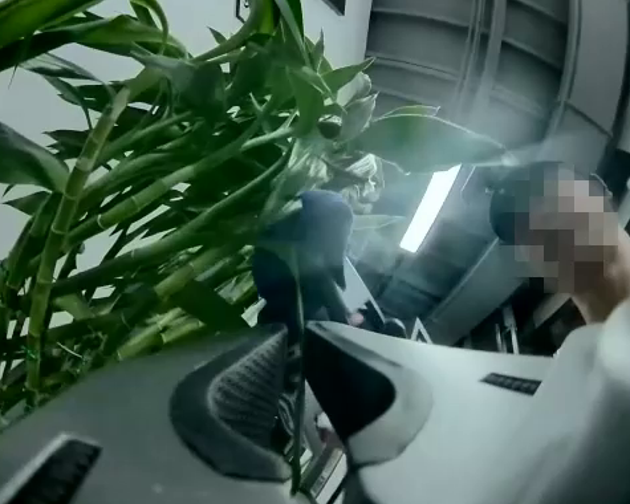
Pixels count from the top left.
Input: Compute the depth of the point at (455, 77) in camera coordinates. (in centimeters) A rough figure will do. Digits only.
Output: 128
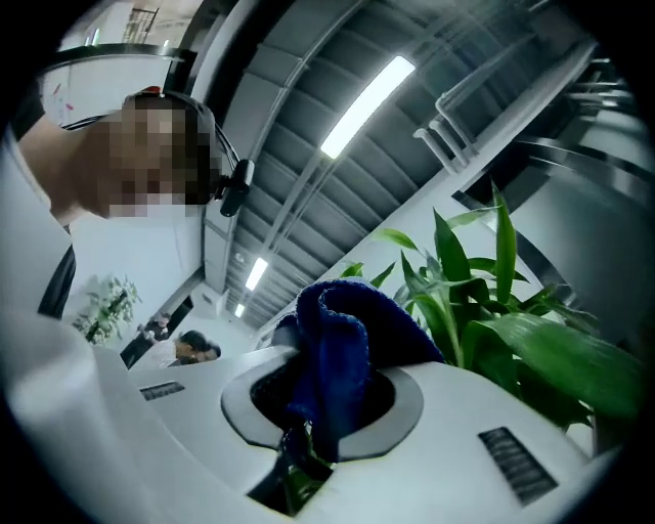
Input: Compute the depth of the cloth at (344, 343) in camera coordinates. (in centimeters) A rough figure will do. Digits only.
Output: 7
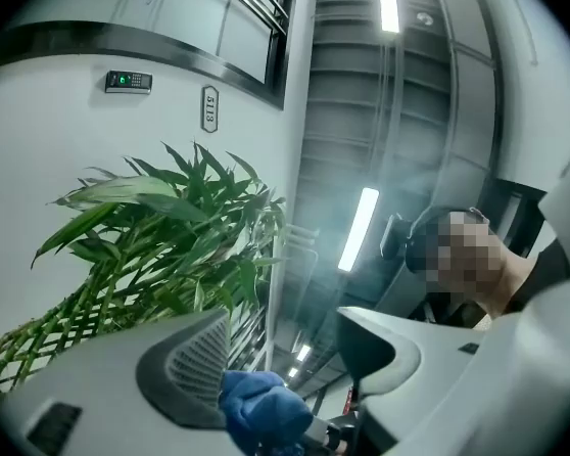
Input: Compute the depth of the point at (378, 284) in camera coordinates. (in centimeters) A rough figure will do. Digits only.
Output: 254
